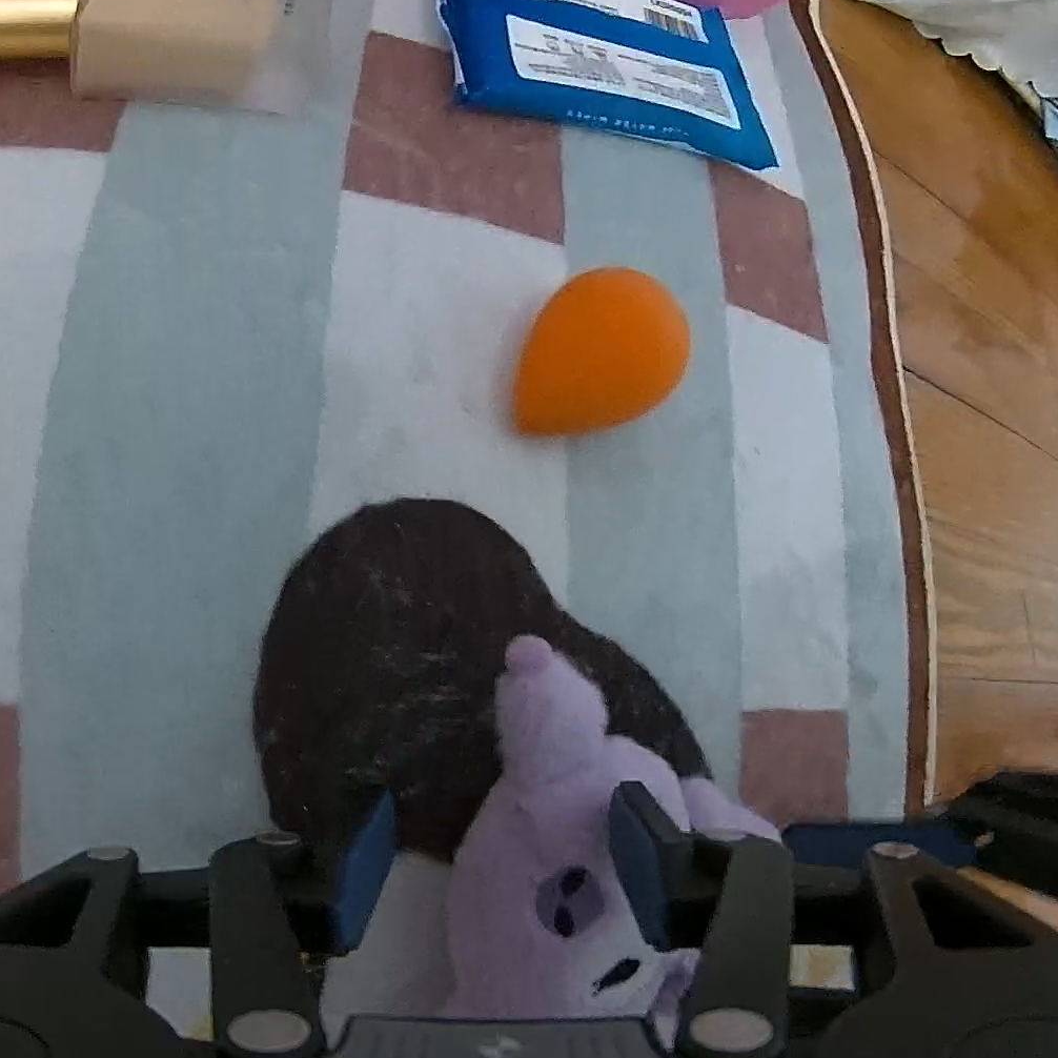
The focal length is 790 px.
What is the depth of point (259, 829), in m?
0.156
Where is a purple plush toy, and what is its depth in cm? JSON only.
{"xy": [572, 813], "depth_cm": 14.3}
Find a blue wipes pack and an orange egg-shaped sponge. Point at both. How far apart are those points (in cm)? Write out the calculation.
Blue wipes pack: pixel (603, 66), depth ≈ 20.0 cm
Orange egg-shaped sponge: pixel (597, 351), depth ≈ 17.0 cm
Difference across the image ≈ 11.2 cm
Depth difference = 20.0 − 17.0 = 3.0 cm
Straight-line distance = √(difference across the image² + depth difference²) = √(11.2² + 3.0²) = 11.6 cm
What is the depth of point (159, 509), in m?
0.152
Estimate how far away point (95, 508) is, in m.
0.146
